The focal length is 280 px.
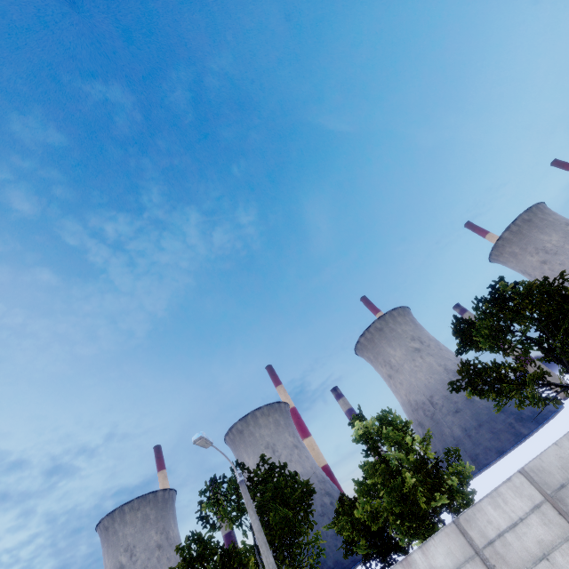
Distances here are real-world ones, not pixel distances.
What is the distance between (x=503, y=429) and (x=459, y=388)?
219 feet

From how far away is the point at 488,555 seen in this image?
9211 mm

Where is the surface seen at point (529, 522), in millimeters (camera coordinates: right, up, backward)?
(7991, -7759, -9281)

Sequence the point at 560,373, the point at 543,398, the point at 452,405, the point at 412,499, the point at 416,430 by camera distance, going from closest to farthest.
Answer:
the point at 412,499 → the point at 543,398 → the point at 560,373 → the point at 452,405 → the point at 416,430

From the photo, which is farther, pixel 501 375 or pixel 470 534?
pixel 501 375

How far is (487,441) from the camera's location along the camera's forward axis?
63.0m

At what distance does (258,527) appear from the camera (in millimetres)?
10680

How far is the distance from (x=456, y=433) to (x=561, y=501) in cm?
7306

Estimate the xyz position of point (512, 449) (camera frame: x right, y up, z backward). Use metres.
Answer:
(47.57, -34.40, -59.34)

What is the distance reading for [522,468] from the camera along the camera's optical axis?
32.7ft

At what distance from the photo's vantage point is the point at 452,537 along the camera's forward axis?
9711mm

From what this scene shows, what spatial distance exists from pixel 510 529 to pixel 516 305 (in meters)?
9.30

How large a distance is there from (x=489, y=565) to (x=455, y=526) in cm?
115

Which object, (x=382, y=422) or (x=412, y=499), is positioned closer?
(x=412, y=499)

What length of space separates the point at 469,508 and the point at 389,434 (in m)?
4.07

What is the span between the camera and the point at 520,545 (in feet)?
29.8

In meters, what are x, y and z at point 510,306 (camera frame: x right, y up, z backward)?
(11.05, -1.06, -13.89)

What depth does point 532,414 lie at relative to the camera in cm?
6353

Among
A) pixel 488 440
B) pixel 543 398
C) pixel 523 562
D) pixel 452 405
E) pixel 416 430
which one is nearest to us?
pixel 523 562

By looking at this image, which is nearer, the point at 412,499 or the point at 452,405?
the point at 412,499

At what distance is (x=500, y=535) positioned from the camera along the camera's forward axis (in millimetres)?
9344

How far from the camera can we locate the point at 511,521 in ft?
30.9

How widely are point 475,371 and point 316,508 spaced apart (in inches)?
3083
